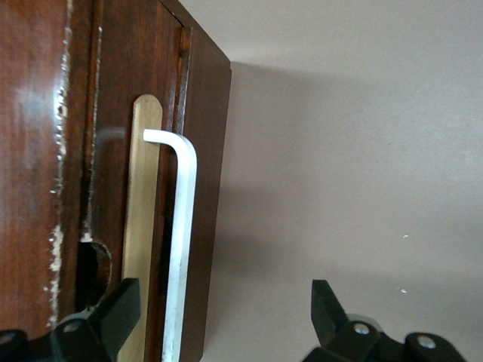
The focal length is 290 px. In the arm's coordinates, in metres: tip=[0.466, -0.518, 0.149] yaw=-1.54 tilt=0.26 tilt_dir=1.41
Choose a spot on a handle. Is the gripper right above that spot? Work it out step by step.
Handle: pixel (183, 148)
Spot straight below the gripper: (270, 235)
Error right in the image ≈ -0.024 m
Error up in the image ≈ 0.083 m
Image right, in the arm's axes = (cos(yaw), sin(yaw)) = (cos(-1.54), sin(-1.54)) = (0.031, -1.000)
Image up, in the arm's axes = (-sin(yaw), cos(yaw)) = (1.000, 0.031)
Move = error right × image right + error up × image up = -0.024 × (0.031, -1.000) + 0.083 × (1.000, 0.031) = (0.082, 0.027) m
New position = tip + move = (0.466, -0.518) + (0.082, 0.027) = (0.548, -0.491) m
Distance to move = √(0.082² + 0.027²) = 0.086 m
Lined up (within 0.02 m)? 0.086 ≥ 0.02, so no
